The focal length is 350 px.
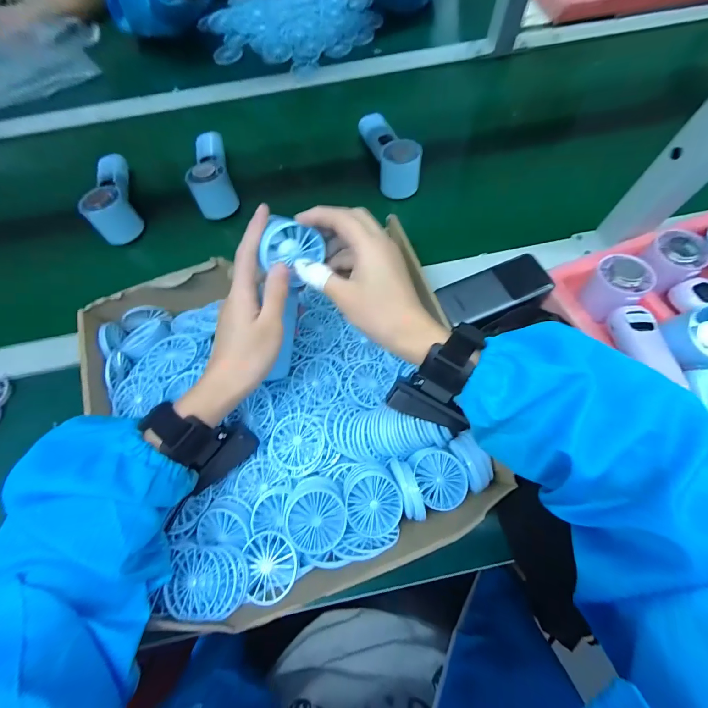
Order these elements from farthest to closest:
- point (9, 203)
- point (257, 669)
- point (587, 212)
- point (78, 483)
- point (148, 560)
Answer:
point (9, 203)
point (587, 212)
point (257, 669)
point (148, 560)
point (78, 483)

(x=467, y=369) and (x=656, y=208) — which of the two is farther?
(x=656, y=208)

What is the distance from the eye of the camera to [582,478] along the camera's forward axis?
0.220m

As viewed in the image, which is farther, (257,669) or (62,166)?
(62,166)

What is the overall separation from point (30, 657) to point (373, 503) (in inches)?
9.15

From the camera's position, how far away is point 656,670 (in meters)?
0.182

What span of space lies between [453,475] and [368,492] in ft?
0.274

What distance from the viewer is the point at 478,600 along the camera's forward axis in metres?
0.429

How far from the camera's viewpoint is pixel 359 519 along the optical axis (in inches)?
11.90

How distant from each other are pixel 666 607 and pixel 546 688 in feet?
0.403

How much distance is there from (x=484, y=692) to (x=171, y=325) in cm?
44.0

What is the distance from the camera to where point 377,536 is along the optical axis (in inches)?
11.82

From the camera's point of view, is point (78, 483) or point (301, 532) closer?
point (78, 483)

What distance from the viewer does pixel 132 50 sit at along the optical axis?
679mm

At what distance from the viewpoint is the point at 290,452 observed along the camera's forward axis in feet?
1.076

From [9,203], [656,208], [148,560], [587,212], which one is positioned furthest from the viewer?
[9,203]

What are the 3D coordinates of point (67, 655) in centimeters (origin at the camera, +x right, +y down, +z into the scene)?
(-17.4, 18.3, 21.3)

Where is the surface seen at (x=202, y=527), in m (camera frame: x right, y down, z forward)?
(-0.134, 0.154, 0.312)

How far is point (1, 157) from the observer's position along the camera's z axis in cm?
73.3

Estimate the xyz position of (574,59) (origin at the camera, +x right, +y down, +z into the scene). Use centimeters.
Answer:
(52.8, -70.5, 84.1)

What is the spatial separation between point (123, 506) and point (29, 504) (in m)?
0.052

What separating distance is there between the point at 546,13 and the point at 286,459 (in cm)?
88.1

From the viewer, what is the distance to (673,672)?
0.178m
